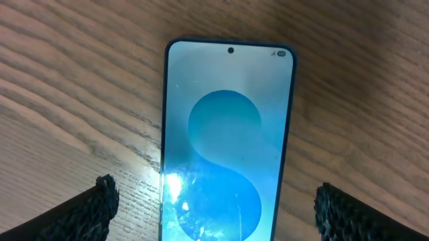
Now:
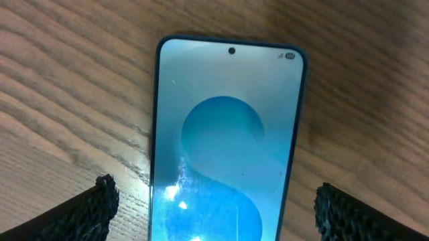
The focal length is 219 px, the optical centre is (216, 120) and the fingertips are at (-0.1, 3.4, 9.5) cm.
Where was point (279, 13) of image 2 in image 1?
[271, 16]
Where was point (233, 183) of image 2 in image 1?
[234, 167]
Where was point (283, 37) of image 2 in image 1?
[275, 38]
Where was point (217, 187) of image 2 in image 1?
[220, 170]
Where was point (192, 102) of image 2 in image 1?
[197, 96]
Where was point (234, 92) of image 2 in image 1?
[233, 85]
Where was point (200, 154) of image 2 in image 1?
[204, 142]
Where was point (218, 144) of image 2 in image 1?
[220, 133]
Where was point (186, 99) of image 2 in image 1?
[191, 93]
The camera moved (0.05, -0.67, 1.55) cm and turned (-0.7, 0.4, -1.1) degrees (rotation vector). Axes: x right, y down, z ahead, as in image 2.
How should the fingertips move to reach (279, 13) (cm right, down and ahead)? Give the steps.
In image 1: (271, 16)
Lens distortion: small
Corrected for the turn = (271, 16) rotated by (0.7, -0.4, 1.1) degrees = (272, 14)
Shift in x = 272 − 279 = -7 px, too small to triangulate
Estimated depth ≈ 11.1 cm
Right of the camera = (x − centre x) × depth / focal length = (279 − 216) × 11.1 / 219 = 3.2 cm
Down from the camera = (y − centre y) × depth / focal length = (13 − 120) × 11.1 / 219 = -5.4 cm
From the fingertips = (right, down, depth) − fingertips = (3.2, -5.4, 11.1) − (-0.1, 3.4, 9.5) = (3.3, -8.8, 1.6) cm
Between the fingers? no
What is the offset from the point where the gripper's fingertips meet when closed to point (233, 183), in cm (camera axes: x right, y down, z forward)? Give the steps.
In image 1: (234, 167)
Lens distortion: small
Corrected for the turn = (234, 167) rotated by (0.7, -0.4, 1.1) degrees = (232, 165)
Shift in y = 165 − 183 = -18 px
Pixels from centre = 165 − 120 = 45 px
Depth = (focal length × move down − pixels from centre × move ahead) / shift = (219 × (-0.67) − 45 × 1.55) / (-18) = (-146.73 − 69.75) / (-18) = -216.48 / (-18) = 12.0 cm
Right of the camera = (x − centre x) × depth / focal length = (233 − 216) × 12.0 / 219 = 0.9 cm
Down from the camera = (y − centre y) × depth / focal length = (183 − 120) × 12.0 / 219 = 3.5 cm
From the fingertips = (right, down, depth) − fingertips = (0.9, 3.5, 12.0) − (-0.1, 3.4, 9.5) = (1.0, 0.1, 2.5) cm
Between the fingers? no
